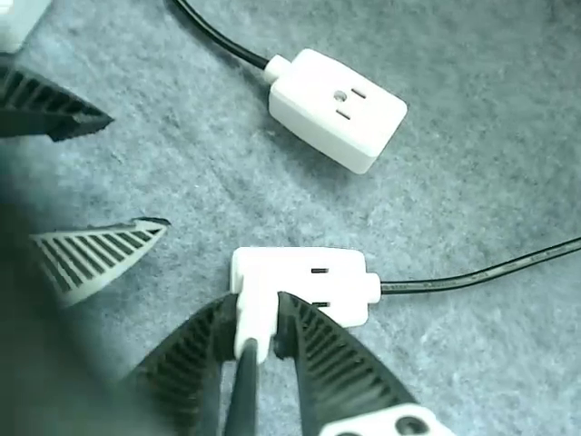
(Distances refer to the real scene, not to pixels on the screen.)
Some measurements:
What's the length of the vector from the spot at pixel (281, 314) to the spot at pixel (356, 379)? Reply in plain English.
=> Approximately 3 centimeters.
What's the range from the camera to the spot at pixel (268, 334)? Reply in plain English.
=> Roughly 11 centimeters.
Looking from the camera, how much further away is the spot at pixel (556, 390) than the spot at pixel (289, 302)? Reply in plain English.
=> 8 centimeters, approximately.
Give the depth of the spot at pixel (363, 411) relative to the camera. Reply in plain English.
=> The spot at pixel (363, 411) sits about 8 centimeters away.
